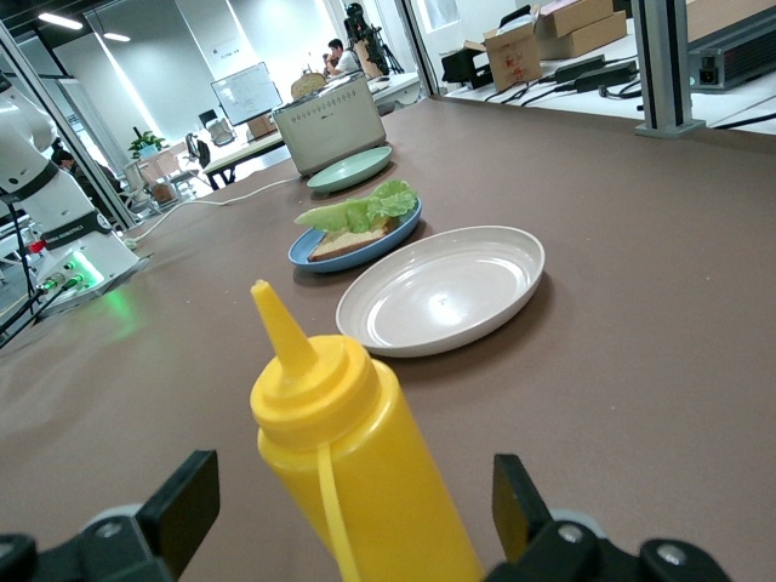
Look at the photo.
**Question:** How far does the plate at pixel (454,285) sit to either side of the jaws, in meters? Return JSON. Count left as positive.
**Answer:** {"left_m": -0.074}

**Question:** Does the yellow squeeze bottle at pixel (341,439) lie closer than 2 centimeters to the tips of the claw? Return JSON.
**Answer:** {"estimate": false}

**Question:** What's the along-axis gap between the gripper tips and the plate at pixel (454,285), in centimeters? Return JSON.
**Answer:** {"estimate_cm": 29.4}

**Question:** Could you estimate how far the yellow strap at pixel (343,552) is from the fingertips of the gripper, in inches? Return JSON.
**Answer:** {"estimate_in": 2.0}

